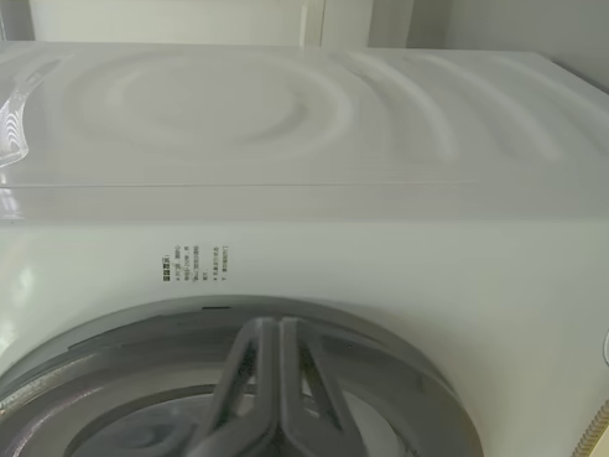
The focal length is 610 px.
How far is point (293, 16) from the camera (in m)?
1.239
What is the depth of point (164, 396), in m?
0.465
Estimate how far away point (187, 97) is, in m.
0.592
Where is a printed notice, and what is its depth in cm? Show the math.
Location: (198, 261)
Endpoints: (161, 263), (229, 263)
Span in the image = 229 - 161 = 68 px
Physical span: about 4.7 cm
Depth = focal length * physical span / span in the image = 610 * 4.7 / 68 = 42.2 cm
